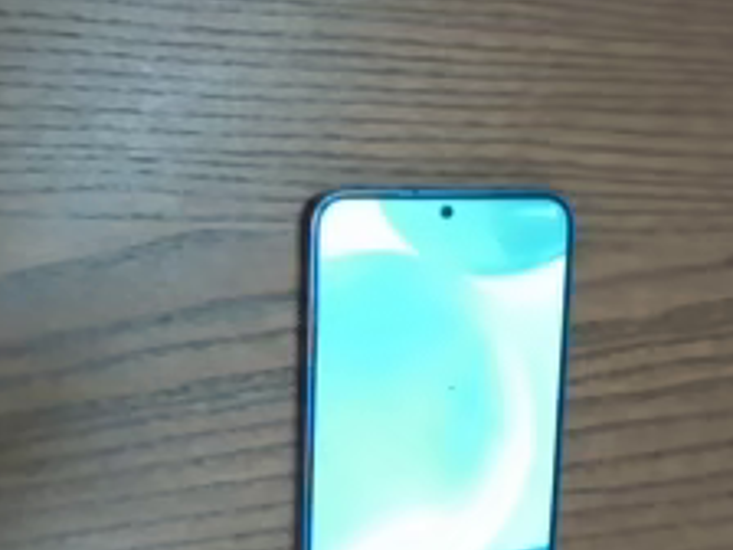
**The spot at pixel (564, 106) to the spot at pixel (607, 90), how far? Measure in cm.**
It's about 1.4 centimetres.

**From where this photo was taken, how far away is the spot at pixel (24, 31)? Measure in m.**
Maybe 0.262 metres.

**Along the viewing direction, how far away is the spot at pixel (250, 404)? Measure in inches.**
The spot at pixel (250, 404) sits about 11.4 inches away.

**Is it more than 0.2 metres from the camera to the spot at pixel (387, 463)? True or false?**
true

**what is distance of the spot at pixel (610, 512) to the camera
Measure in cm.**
Depth: 33.6 centimetres.

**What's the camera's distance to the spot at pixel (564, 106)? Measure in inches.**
Its depth is about 12.6 inches.

